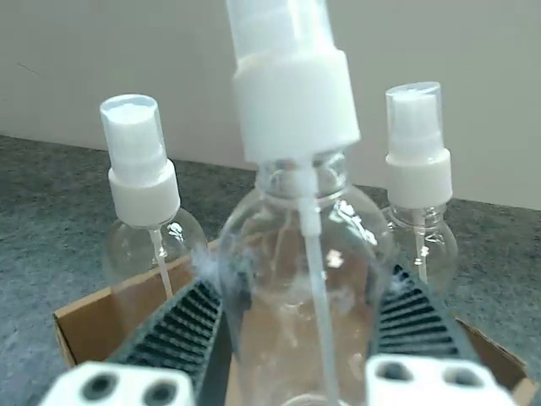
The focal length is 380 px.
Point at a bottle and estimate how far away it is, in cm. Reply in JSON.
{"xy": [419, 188], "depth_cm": 13.8}
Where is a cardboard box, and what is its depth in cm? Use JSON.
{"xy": [90, 333], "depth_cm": 19.2}
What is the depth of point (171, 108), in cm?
35.8
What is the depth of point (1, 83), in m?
0.382
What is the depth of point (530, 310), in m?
0.243
